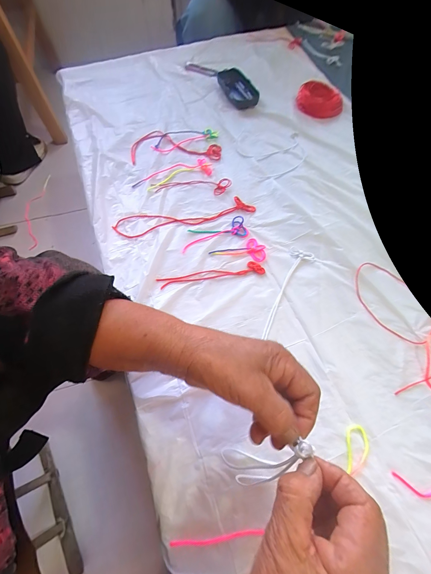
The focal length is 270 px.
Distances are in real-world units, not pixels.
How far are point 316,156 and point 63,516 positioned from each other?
2.924ft

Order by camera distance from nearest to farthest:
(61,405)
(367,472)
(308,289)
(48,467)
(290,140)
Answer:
(367,472) < (308,289) < (290,140) < (48,467) < (61,405)

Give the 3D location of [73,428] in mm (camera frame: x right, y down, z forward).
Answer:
(-354, 353, 663)

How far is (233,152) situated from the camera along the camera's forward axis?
1.631 feet

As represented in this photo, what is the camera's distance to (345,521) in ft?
0.514

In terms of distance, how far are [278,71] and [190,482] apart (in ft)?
2.597

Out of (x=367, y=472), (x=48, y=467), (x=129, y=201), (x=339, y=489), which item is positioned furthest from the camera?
(x=48, y=467)

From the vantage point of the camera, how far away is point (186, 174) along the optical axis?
46.8cm

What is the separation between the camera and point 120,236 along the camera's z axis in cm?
40.8

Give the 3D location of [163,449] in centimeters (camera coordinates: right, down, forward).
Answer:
(-5.4, 17.1, 27.7)

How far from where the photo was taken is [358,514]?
155 millimetres

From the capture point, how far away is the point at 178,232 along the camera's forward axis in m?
0.408

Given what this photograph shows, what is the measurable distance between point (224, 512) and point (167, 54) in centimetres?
91.9

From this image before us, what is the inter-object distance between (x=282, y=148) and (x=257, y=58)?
344mm

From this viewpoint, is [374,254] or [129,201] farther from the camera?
[129,201]

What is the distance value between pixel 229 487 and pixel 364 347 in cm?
22.1

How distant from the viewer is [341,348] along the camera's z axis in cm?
33.0

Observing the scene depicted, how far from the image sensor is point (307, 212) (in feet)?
1.365

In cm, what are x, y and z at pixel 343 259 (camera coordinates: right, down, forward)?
(18.2, -4.0, 37.8)

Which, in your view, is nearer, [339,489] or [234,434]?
[339,489]

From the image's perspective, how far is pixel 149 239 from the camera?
1.320ft

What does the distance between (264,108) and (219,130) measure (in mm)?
110
